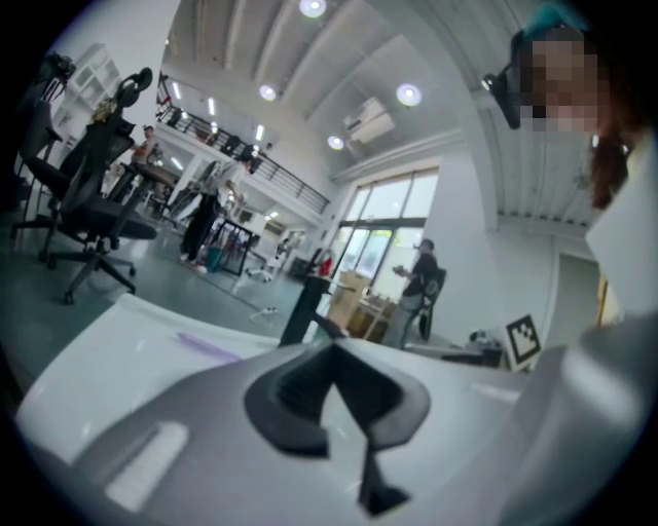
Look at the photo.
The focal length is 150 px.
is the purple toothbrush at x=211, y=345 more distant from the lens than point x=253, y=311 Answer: no
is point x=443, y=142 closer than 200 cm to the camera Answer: no
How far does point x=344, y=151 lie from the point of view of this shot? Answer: The camera is 547.2 cm from point x=344, y=151.
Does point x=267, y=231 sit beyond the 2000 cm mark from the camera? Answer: no
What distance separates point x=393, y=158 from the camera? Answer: Roughly 405.0 cm.
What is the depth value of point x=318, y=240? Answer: Depth: 575.7 cm.
